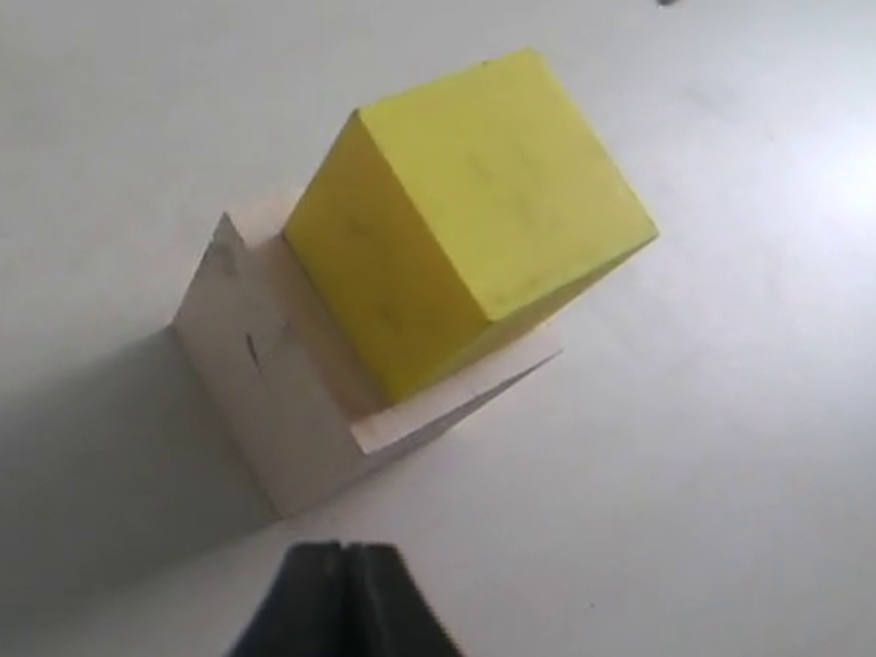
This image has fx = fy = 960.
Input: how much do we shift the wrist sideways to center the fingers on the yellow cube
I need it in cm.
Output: Close to 2.7 cm right.
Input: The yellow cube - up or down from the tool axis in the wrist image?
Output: Move the hand up.
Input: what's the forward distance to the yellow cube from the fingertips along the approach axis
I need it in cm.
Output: It's 12.2 cm.
